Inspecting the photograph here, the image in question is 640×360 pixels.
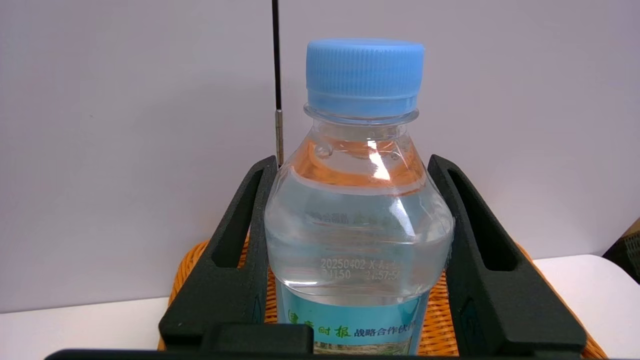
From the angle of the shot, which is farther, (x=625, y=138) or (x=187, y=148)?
(x=625, y=138)

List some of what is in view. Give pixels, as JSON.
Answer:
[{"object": "water bottle", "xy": [360, 230]}]

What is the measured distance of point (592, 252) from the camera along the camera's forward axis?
1.360ft

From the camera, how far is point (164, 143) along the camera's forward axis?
240 mm

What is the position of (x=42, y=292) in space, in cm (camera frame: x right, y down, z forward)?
(-27.1, 10.7, 31.2)

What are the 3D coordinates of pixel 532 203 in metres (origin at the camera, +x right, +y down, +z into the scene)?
(0.223, 0.022, 0.342)

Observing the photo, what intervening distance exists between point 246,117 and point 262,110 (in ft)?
0.044

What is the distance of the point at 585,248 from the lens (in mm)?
406

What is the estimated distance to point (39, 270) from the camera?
0.296m

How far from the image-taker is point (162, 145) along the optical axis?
24.1cm

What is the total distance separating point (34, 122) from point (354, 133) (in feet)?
0.798

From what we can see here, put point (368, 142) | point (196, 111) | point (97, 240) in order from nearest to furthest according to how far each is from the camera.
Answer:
point (368, 142) < point (196, 111) < point (97, 240)

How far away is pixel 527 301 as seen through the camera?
7.3 centimetres

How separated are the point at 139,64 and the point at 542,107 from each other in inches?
12.15

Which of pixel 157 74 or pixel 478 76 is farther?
pixel 478 76

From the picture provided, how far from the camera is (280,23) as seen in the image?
201 mm

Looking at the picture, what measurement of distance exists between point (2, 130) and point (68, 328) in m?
0.199

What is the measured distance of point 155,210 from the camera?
0.906 ft
